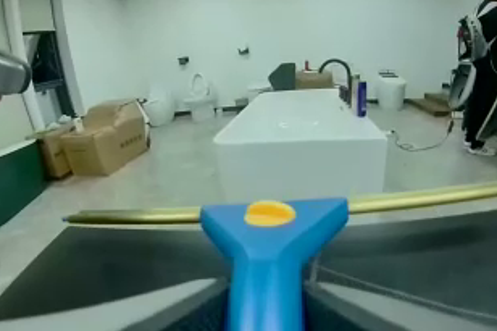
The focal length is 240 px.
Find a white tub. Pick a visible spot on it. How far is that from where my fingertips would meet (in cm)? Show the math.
Where the fingertips would meet: at (254, 280), depth: about 10.7 cm
White tub: at (294, 144), depth: about 97.6 cm
Ahead = object depth - fingertip depth = 97.6 - 10.7 = 86.9 cm
Right of the fingertips: about 10.8 cm
Down from the fingertips: about -13.9 cm
Total distance = sqrt(ahead^2 + right^2 + down^2) = sqrt(86.9^2 + 10.8^2 + (-13.9)^2) = 88.7 cm
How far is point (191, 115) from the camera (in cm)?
441.9
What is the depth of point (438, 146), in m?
2.202
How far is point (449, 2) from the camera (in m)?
3.067
